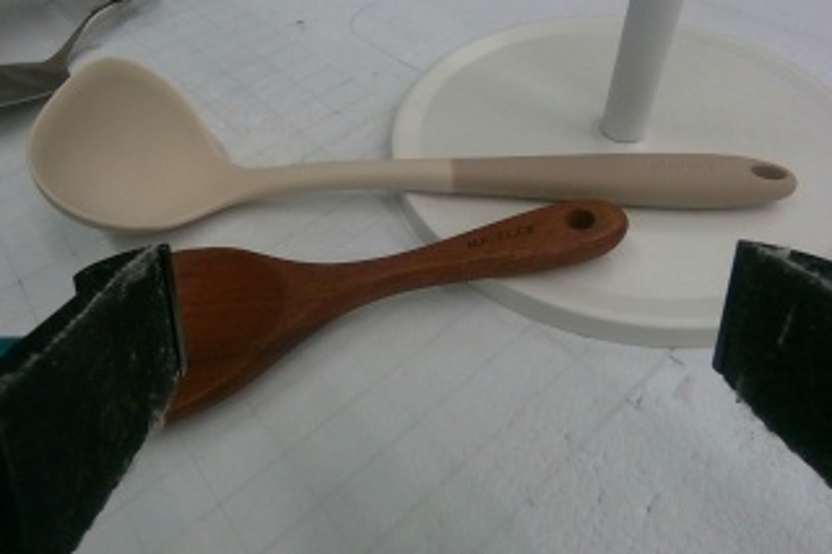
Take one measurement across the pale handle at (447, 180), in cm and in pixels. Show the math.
Real size ≈ 21.1 cm
Opposite edges: (256, 180), (794, 180)
Apparent size = 794 - 256 = 538 px
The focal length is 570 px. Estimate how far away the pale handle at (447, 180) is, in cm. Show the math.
Distance = focal length * real size / apparent size = 570 * 21.1 / 538 = 22.4 cm
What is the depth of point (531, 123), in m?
0.26
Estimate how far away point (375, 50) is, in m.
0.34
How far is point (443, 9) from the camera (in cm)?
36.7
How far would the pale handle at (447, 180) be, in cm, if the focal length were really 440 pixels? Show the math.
Distance = focal length * real size / apparent size = 440 * 21.1 / 538 = 17.3 cm
